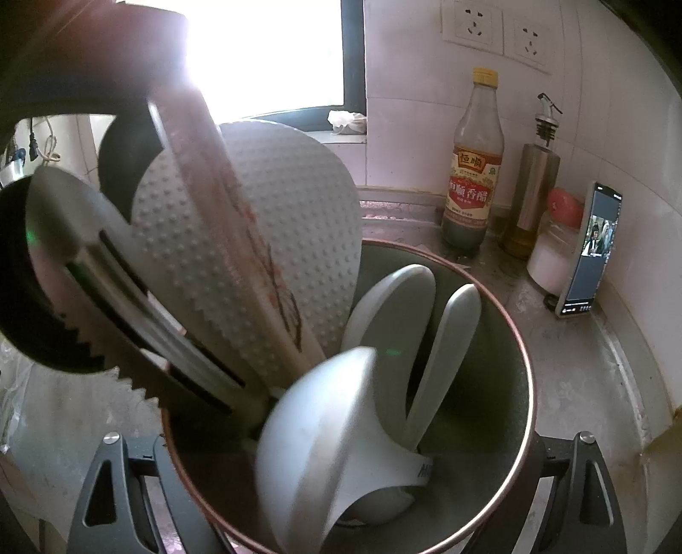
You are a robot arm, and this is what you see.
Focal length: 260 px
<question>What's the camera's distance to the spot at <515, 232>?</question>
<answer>About 31.3 centimetres from the camera.</answer>
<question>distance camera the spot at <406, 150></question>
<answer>Roughly 32.6 centimetres from the viewpoint.</answer>
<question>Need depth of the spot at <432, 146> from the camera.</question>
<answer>I'd say 31.3 centimetres.</answer>
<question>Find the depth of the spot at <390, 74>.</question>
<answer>Its depth is about 25.1 centimetres.</answer>
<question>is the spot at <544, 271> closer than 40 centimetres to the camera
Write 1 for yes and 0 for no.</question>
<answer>1</answer>
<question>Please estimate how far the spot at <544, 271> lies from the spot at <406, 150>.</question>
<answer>Just about 24.8 centimetres.</answer>
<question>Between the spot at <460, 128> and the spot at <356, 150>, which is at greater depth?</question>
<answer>My answer is the spot at <356, 150>.</answer>
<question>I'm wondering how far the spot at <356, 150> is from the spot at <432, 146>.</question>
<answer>About 10.9 centimetres, straight-line.</answer>
